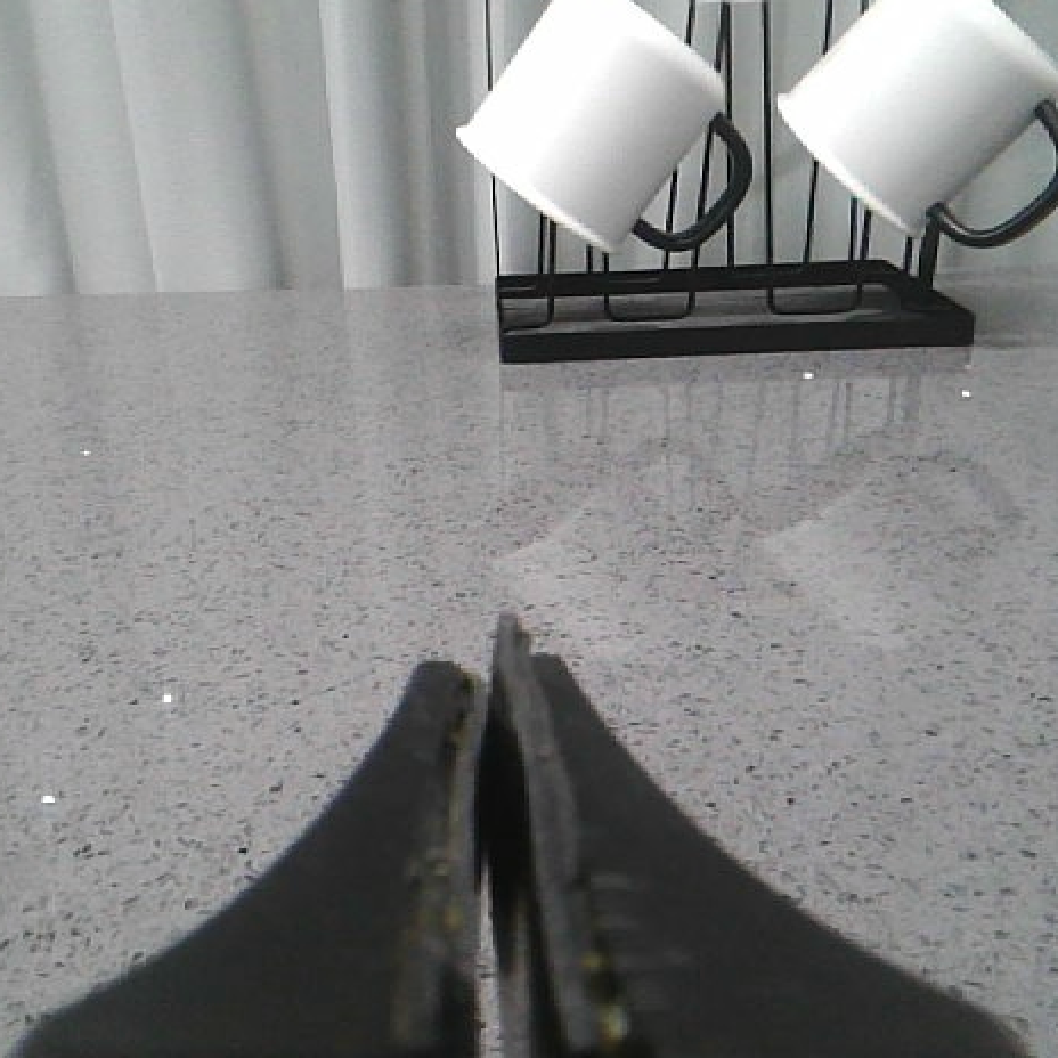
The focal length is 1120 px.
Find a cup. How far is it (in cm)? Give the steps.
Location: (600, 106)
Endpoints: (516, 54), (731, 215)
Apparent size = √((731 − 516)² + (215 − 54)²) = 269 px
Physical size ≈ 12.4 cm
Distance = focal length × physical size ÷ apparent size = 1120 × 12.4 ÷ 269 = 51.6 cm
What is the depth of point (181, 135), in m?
0.67
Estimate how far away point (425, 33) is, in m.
0.65
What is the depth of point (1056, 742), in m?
0.26
